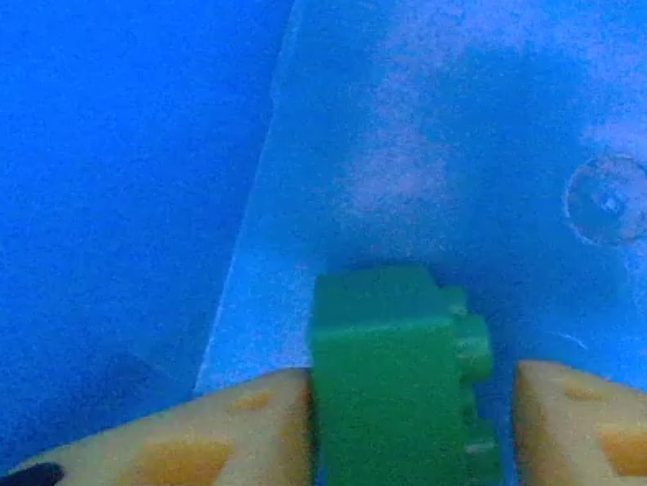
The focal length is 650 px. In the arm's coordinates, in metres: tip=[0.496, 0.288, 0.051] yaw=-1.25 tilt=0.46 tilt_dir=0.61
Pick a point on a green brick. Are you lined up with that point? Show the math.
Green brick: pixel (409, 455)
Spot straight below the gripper: (416, 395)
Offset right in the picture ≈ 0.001 m
Offset up in the picture ≈ -0.003 m
Picture right, in the arm's axes = (cos(yaw), sin(yaw)) = (cos(-1.25), sin(-1.25)) = (0.315, -0.949)
Picture up, in the arm's axes = (-sin(yaw), cos(yaw)) = (0.949, 0.315)
Move = offset right × picture right + offset up × picture up = 0.001 × (0.315, -0.949) + (-0.003) × (0.949, 0.315) = (-0.003, -0.002) m
Goal = tip + move = (0.496, 0.288) + (-0.003, -0.002) = (0.493, 0.286) m
Length of the move = √((-0.003)² + (-0.002)²) = 0.004 m
Lined up (within 0.02 m)? 0.004 < 0.02, so yes
